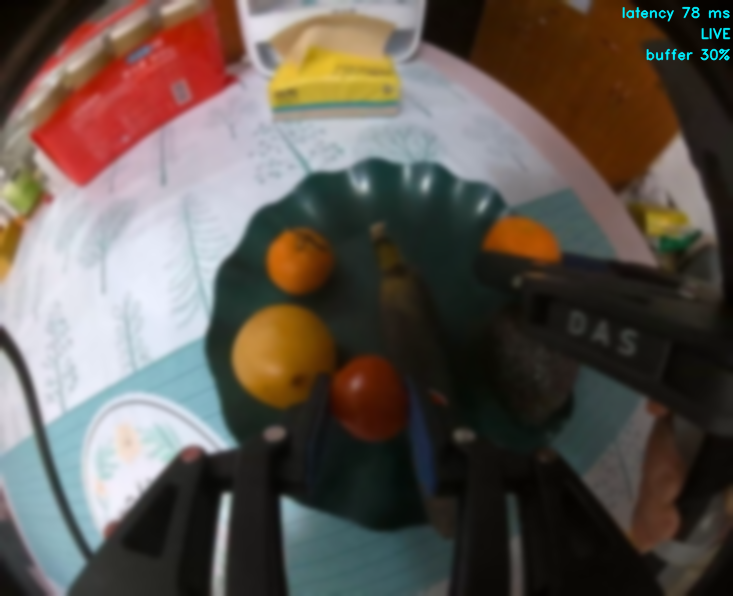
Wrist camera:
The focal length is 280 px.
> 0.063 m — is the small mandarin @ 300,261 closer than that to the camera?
no
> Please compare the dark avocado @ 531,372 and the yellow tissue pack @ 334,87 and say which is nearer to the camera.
the dark avocado
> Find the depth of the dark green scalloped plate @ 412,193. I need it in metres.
0.194 m
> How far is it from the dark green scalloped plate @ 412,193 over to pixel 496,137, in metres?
0.173 m
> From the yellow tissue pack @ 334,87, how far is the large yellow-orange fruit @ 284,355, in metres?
0.255 m
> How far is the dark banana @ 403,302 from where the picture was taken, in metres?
0.131 m
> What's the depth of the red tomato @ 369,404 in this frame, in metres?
0.103 m
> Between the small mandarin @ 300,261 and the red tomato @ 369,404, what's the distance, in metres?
0.087 m
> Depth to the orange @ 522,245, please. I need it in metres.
0.120 m
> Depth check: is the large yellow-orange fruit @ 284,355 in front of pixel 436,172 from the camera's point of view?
yes
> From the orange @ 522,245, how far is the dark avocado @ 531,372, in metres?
0.062 m
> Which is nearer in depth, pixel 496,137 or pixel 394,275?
pixel 394,275
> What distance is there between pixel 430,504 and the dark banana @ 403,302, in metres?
0.100 m
